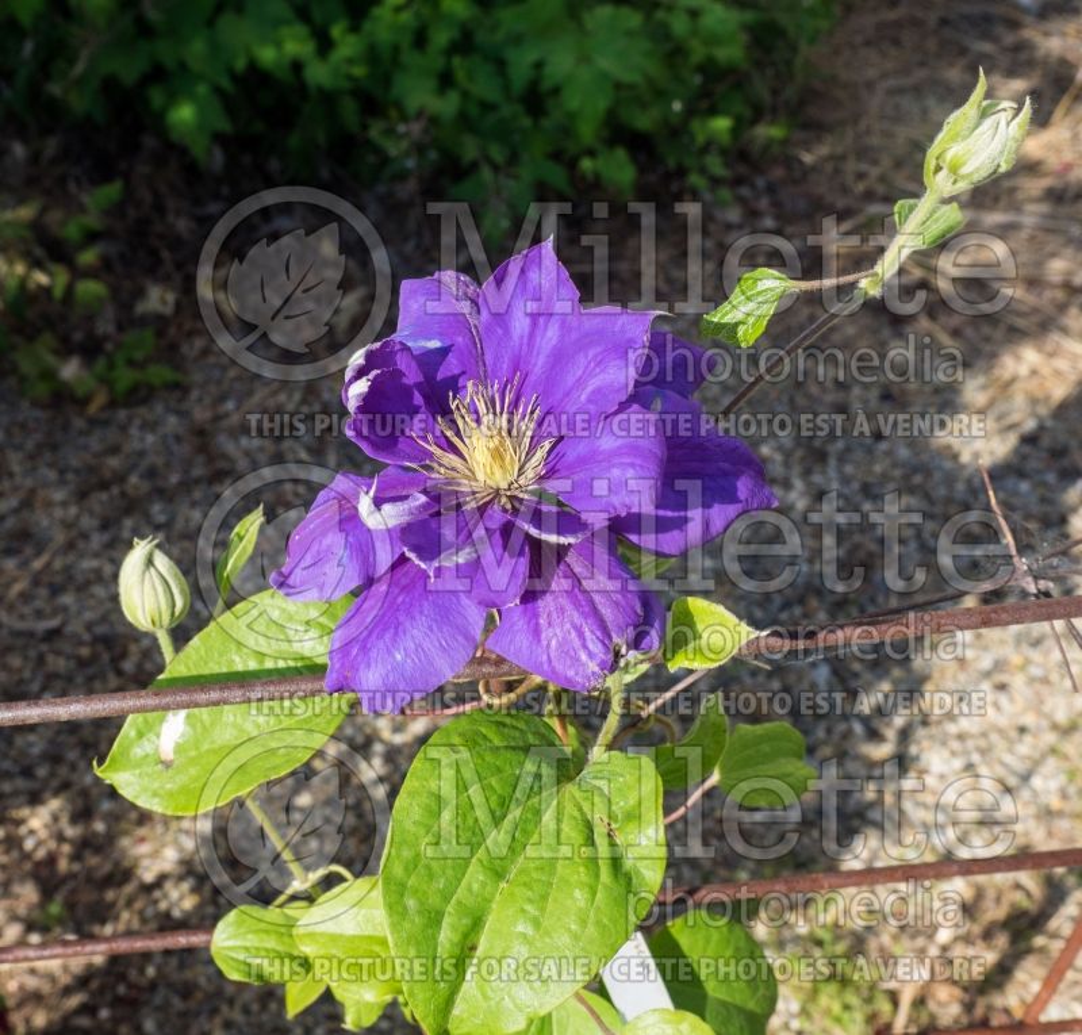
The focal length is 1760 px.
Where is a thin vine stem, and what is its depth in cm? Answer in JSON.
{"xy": [795, 348], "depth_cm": 47.0}
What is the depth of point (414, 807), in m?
0.46
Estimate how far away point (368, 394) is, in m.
0.46
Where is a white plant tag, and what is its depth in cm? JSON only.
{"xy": [634, 980], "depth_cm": 52.0}
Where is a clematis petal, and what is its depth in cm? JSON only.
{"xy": [557, 338], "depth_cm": 47.3}
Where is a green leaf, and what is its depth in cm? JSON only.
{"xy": [233, 728], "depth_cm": 52.7}
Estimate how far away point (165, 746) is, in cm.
52.0
